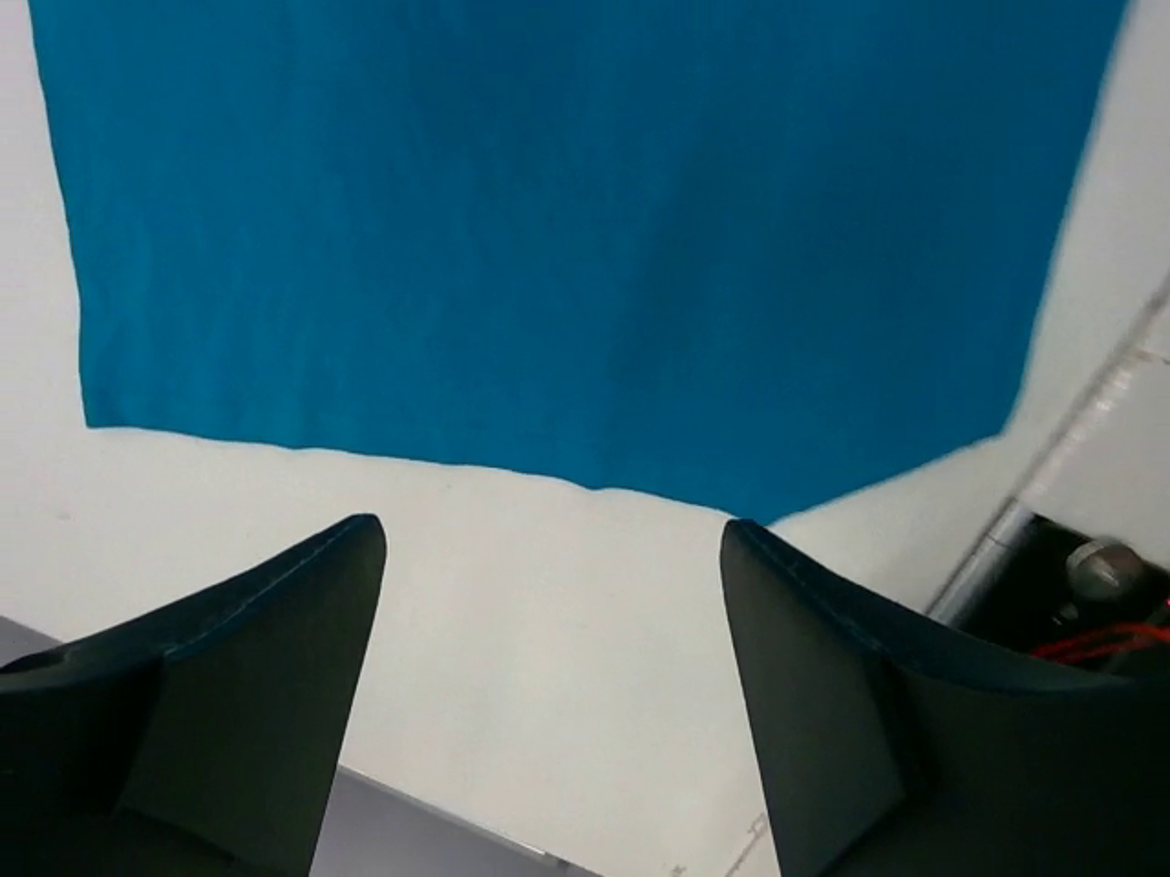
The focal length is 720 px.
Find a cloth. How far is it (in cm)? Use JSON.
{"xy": [701, 251], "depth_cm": 30.3}
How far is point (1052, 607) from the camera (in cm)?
34.3
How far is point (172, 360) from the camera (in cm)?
37.0
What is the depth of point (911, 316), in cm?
29.5
